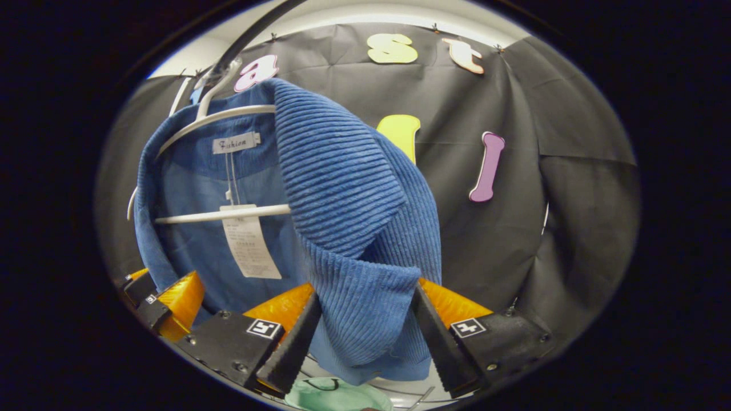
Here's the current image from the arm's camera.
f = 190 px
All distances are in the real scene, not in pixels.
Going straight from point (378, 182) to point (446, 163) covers 20.5 inches.
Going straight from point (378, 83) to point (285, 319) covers 25.8 inches.
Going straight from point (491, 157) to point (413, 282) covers 25.7 inches.
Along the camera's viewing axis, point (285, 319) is 2.9 inches out.
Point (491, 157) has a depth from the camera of 20.7 inches.
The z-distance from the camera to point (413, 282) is 3.9 inches.
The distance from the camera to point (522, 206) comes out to 22.3 inches.
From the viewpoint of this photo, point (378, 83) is 17.9 inches away.
